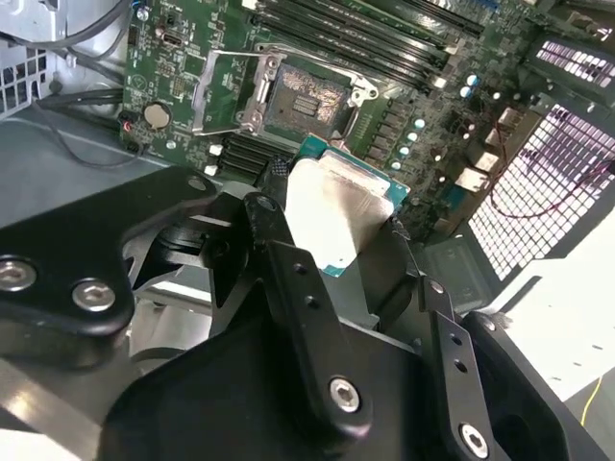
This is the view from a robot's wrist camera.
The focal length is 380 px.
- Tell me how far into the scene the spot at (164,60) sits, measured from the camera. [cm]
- Roughly 29.3 centimetres
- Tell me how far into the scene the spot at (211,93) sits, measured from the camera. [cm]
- Roughly 30.7 centimetres
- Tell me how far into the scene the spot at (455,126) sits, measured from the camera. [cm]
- Roughly 31.0 centimetres
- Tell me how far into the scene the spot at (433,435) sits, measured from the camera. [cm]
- Roughly 6.7 centimetres
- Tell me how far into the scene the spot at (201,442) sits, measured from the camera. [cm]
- Roughly 5.2 centimetres
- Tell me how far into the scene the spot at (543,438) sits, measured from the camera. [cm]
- Roughly 8.2 centimetres
